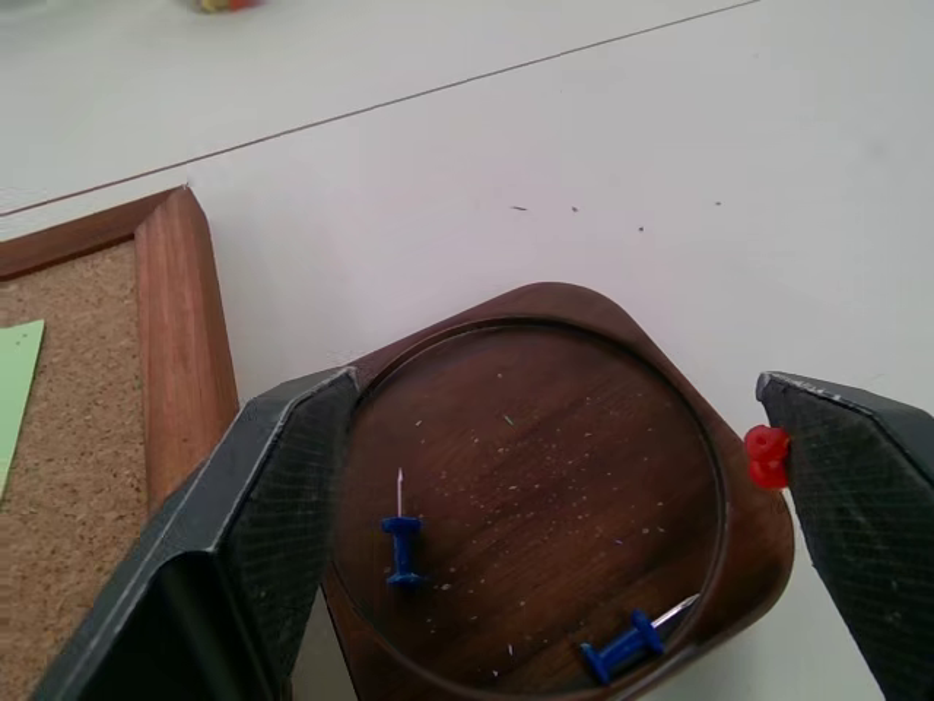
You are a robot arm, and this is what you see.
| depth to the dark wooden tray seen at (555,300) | 6 inches |
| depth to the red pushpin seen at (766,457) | 4 inches |
